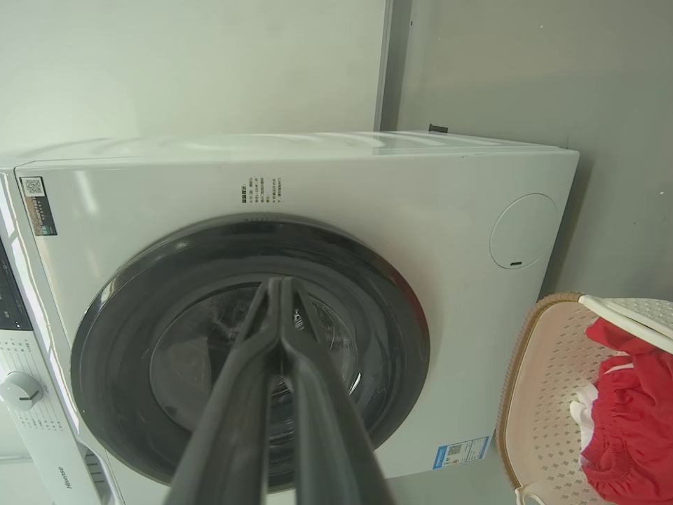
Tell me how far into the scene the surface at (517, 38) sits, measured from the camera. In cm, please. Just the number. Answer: 64.0
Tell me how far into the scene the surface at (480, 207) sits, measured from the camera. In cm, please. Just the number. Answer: 49.0
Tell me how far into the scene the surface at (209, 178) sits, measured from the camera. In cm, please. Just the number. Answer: 39.5
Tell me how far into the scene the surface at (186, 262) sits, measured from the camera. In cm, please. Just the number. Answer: 39.0
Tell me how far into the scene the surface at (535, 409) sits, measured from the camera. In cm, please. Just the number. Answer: 48.1
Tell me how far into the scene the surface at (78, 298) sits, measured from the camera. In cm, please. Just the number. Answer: 39.9
